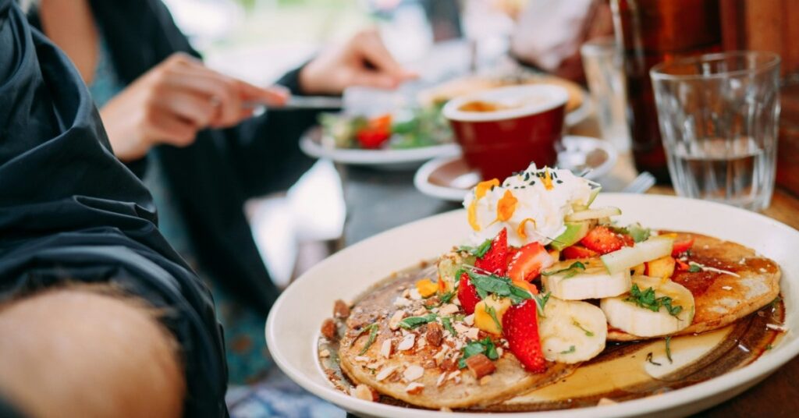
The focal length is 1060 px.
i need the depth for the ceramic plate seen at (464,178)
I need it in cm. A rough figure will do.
Around 82 cm
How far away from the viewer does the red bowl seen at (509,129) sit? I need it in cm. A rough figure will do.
Around 77 cm
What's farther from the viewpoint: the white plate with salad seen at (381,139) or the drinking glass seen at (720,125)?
The white plate with salad
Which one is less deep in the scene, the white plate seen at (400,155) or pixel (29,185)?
Pixel (29,185)
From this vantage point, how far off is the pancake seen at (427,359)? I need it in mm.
Around 567 mm
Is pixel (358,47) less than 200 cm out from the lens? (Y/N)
Y
